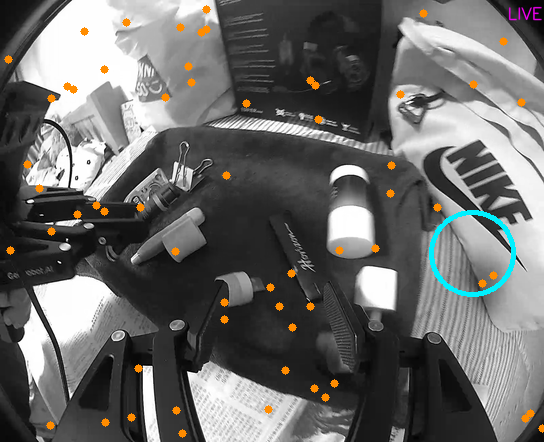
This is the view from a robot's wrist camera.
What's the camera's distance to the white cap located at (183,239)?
~0.159 metres
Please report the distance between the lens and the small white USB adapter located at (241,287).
~0.138 metres
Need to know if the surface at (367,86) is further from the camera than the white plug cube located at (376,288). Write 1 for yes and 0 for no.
1
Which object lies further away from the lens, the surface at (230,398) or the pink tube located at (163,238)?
the pink tube located at (163,238)
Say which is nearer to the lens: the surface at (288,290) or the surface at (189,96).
the surface at (288,290)
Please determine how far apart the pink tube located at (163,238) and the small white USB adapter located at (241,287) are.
~0.080 metres
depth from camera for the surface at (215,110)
~0.295 metres
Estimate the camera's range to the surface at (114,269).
~0.153 metres
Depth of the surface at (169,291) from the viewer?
~0.161 metres
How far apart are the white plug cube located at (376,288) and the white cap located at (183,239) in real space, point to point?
~0.149 metres
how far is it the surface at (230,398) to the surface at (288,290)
~0.098 metres
